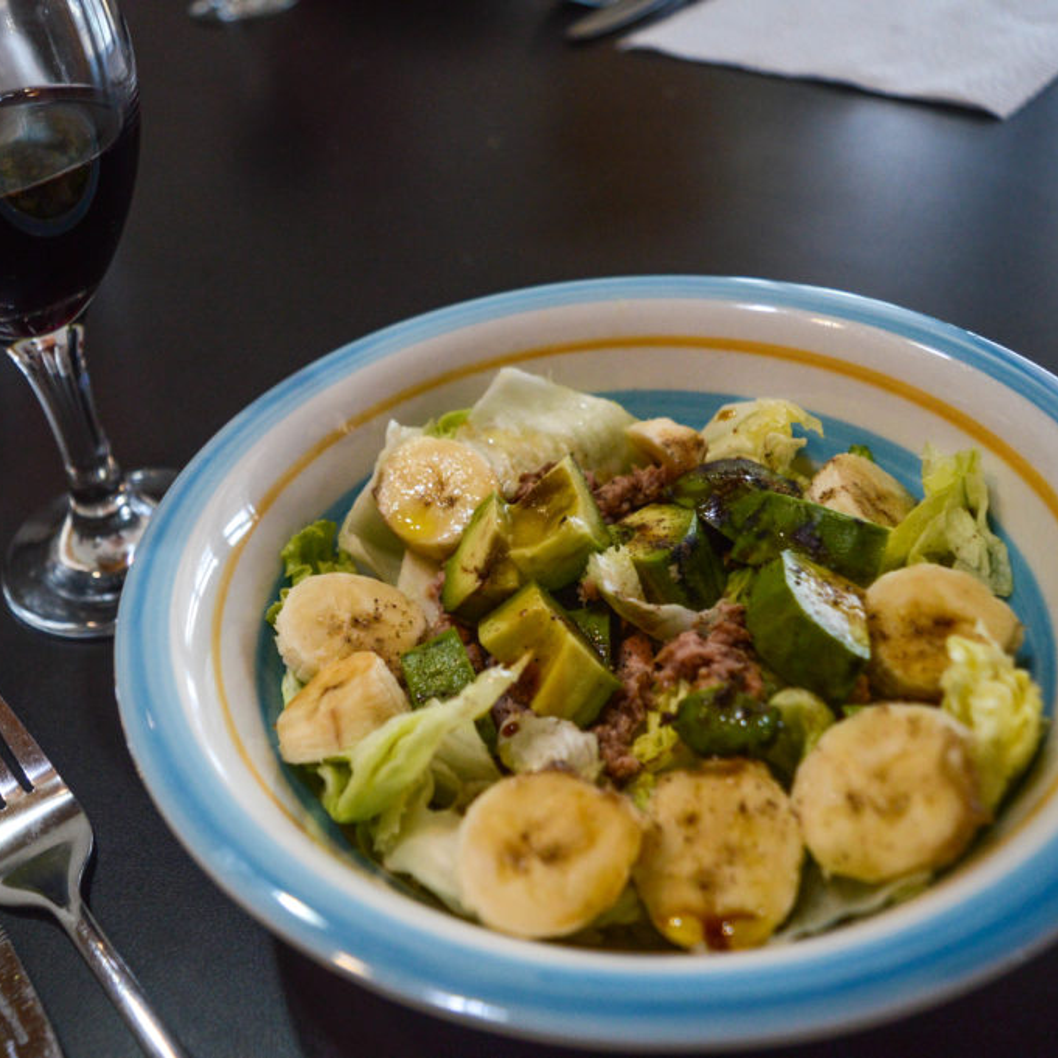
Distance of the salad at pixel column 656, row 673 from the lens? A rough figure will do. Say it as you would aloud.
thirty-one centimetres
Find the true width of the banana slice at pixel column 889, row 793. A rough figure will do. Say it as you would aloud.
three centimetres
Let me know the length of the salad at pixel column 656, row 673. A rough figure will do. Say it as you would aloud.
sixteen centimetres
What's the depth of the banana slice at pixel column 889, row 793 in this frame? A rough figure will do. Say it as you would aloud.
twenty-six centimetres
